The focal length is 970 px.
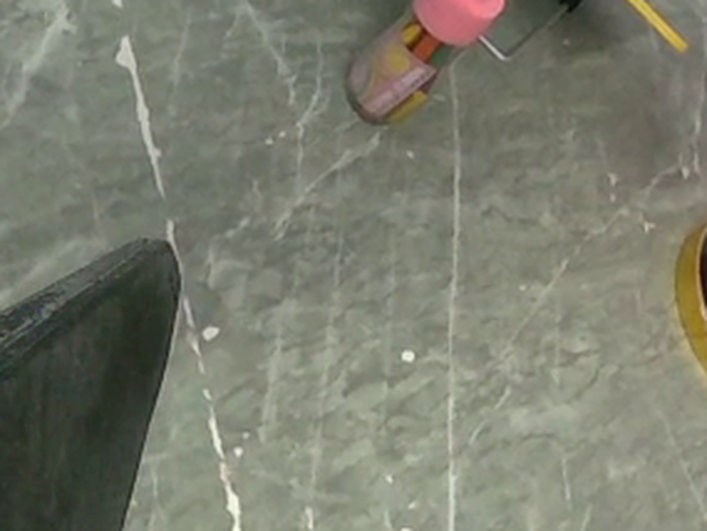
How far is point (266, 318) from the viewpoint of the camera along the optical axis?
51.9 cm

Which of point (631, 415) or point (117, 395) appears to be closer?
point (117, 395)

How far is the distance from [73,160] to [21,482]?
1.370 ft

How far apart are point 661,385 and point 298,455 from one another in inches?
10.00

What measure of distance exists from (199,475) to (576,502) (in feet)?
0.71

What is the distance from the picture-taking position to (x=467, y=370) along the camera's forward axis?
56.0cm

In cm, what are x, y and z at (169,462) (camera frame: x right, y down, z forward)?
(-8.3, 8.9, 47.1)

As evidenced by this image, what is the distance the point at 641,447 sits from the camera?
0.59m

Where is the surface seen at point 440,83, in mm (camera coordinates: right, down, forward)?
(58, -122, 637)

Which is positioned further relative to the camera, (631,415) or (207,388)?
(631,415)

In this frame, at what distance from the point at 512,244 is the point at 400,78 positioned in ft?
0.43

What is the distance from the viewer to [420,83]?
55.6 centimetres

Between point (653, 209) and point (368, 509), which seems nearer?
point (368, 509)

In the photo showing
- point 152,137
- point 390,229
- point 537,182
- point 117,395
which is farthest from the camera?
point 537,182

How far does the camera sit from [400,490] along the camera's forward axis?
515mm

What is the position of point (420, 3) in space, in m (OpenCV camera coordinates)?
(0.037, -0.142, 0.514)

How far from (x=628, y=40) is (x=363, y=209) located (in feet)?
1.02

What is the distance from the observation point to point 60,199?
0.49 meters

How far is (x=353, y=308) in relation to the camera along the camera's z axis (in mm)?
543

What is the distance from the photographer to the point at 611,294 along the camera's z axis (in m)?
0.63

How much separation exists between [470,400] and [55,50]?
295 mm

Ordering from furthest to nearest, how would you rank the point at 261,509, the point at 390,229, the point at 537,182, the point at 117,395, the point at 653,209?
the point at 653,209
the point at 537,182
the point at 390,229
the point at 261,509
the point at 117,395

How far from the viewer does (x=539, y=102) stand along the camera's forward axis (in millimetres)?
671
